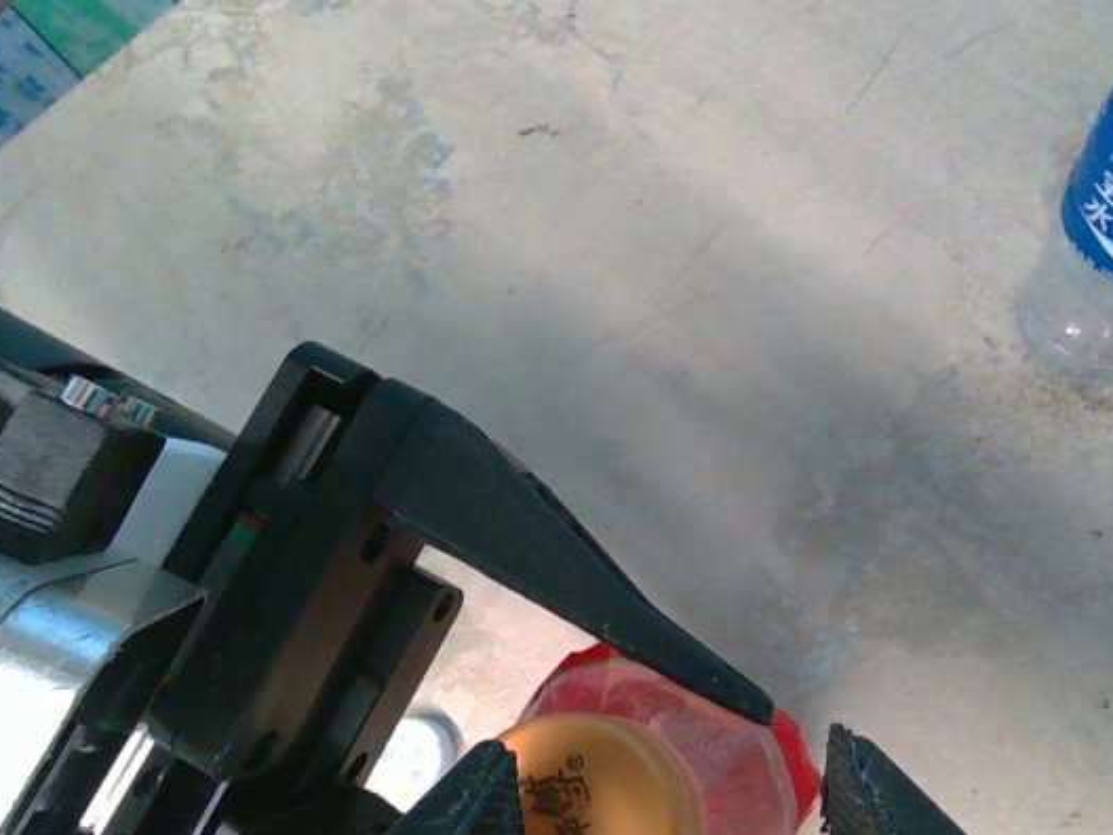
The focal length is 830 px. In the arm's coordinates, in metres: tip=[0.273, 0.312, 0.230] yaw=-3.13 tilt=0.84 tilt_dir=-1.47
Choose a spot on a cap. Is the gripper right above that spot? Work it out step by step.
Cap: at (610, 800)
Spot straight below the gripper: (679, 784)
Offset right in the picture ≈ -0.008 m
Offset up in the picture ≈ -0.002 m
Picture right, in the arm's axes = (cos(yaw), sin(yaw)) = (cos(-3.13), sin(-3.13)) = (-1.000, -0.012)
Picture up, in the arm's axes = (-sin(yaw), cos(yaw)) = (0.012, -1.000)
Move = offset right × picture right + offset up × picture up = -0.008 × (-1.000, -0.012) + (-0.002) × (0.012, -1.000) = (0.008, 0.002) m
Goal = tip + move = (0.273, 0.312) + (0.008, 0.002) = (0.281, 0.314) m
Distance to move = √(0.008² + 0.002²) = 0.008 m
Lined up (within 0.02 m)? 0.008 < 0.02, so yes
